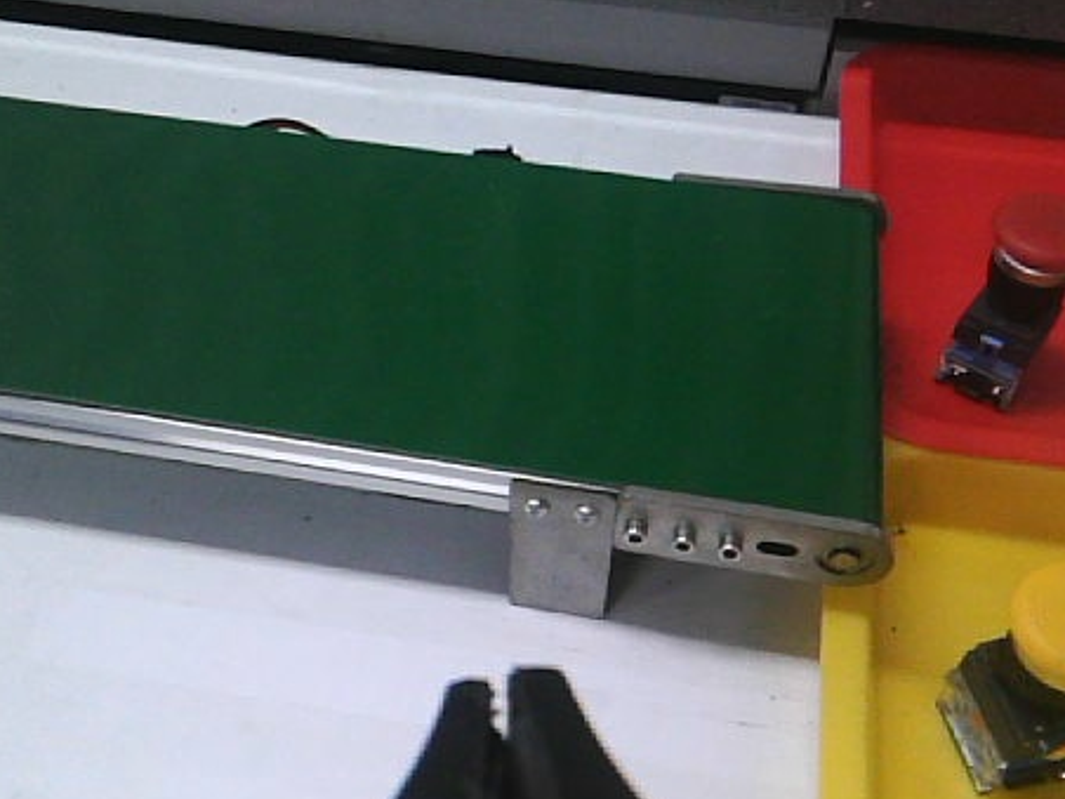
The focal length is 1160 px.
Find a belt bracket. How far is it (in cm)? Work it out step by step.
Pixel: (566, 555)
Endpoints: (509, 542), (610, 555)
Size in the image = √((610 − 509)² + (555 − 542)²) = 102 px
True size ≈ 3.3 cm
Depth = focal length × true size / size in the image = 1160 × 3.3 / 102 = 37.5 cm
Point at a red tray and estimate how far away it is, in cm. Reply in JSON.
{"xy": [927, 241], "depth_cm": 51.6}
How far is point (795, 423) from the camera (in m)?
0.36
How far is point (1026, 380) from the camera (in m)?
0.46
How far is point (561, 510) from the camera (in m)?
0.35
